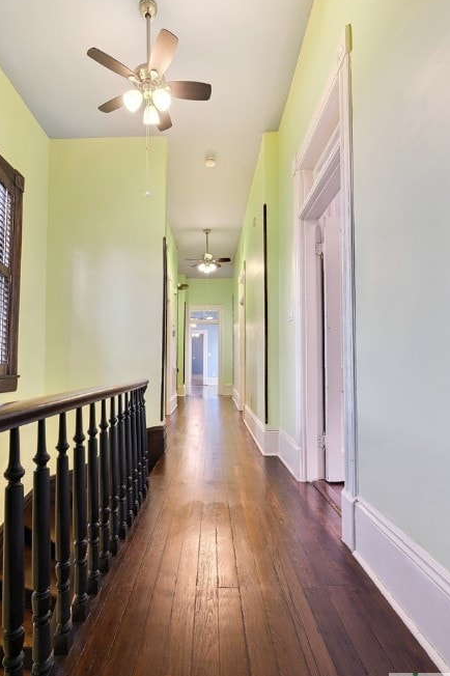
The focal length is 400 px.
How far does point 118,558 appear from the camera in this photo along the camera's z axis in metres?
1.99

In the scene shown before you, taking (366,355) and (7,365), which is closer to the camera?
(366,355)

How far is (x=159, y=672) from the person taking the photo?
4.16 feet

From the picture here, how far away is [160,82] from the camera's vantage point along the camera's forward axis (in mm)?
2737

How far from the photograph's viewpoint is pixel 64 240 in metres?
4.28

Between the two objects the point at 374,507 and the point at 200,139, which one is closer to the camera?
the point at 374,507

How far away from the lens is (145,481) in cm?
292

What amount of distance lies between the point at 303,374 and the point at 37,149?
11.4ft

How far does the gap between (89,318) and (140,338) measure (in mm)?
574

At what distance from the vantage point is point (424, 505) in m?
1.34

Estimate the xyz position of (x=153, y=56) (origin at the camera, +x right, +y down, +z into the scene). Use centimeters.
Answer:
(-47, -186, 256)

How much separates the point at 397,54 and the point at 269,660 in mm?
2163

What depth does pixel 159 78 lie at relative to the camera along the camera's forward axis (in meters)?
2.72

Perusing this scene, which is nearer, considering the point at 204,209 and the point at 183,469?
the point at 183,469

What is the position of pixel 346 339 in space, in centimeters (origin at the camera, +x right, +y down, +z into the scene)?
(62, 0, 203)

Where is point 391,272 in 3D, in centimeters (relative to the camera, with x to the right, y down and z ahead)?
(66, -26, 156)

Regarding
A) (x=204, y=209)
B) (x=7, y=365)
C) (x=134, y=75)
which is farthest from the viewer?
(x=204, y=209)

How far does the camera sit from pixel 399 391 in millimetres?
1515

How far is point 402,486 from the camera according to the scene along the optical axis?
1.49 metres

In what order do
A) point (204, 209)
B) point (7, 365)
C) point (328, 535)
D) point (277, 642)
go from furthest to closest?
point (204, 209), point (7, 365), point (328, 535), point (277, 642)

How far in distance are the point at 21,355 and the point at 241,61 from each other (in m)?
3.19

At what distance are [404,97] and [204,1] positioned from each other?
1914 millimetres

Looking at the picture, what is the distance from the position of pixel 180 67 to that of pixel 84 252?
6.71 ft
